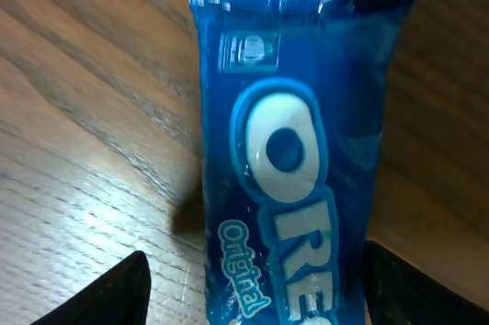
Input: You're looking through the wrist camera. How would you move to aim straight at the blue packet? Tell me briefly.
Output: Approximately 1 centimeter right and 7 centimeters up.
